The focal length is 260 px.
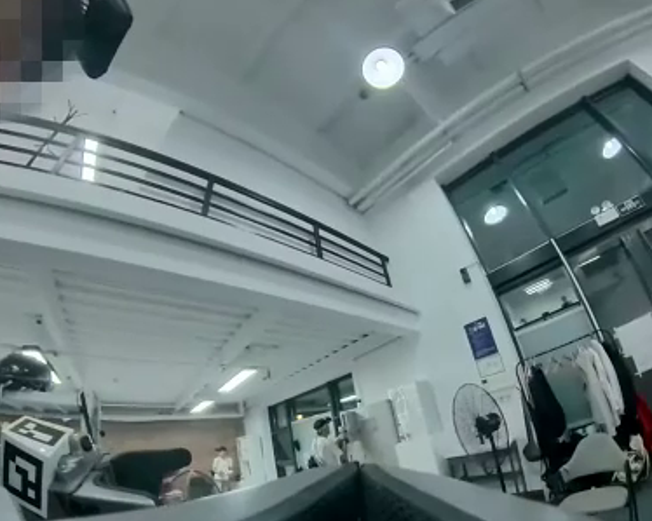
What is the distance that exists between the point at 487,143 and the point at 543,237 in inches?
67.71

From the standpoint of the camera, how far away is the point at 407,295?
11.879 ft

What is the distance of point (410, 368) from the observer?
3284 mm

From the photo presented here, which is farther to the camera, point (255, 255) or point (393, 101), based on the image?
point (393, 101)

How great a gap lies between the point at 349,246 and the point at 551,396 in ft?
10.640

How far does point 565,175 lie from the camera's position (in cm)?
281.3

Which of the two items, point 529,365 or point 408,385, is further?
point 408,385

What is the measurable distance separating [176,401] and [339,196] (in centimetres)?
573.7

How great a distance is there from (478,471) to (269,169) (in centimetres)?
476.6

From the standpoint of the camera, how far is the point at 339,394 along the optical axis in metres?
4.448

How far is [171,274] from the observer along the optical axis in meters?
1.749

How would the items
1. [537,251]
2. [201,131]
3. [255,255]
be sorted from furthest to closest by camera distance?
1. [201,131]
2. [537,251]
3. [255,255]

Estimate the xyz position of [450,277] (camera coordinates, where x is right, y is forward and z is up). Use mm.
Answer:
(1686, 3339, -184)

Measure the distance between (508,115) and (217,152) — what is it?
4.096 meters

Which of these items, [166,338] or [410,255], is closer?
[166,338]

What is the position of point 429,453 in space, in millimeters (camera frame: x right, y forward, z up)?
(1150, 2252, -2136)

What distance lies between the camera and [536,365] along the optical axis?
2.203 m

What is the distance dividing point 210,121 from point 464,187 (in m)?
3.860

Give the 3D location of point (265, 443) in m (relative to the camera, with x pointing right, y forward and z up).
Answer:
(-1.577, 5.213, -4.244)

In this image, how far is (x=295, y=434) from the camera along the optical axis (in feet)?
16.310

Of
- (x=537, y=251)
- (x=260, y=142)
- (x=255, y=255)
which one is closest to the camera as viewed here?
(x=255, y=255)

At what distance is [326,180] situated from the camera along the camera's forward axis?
4491mm

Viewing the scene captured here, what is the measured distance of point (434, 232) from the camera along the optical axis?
12.443 feet
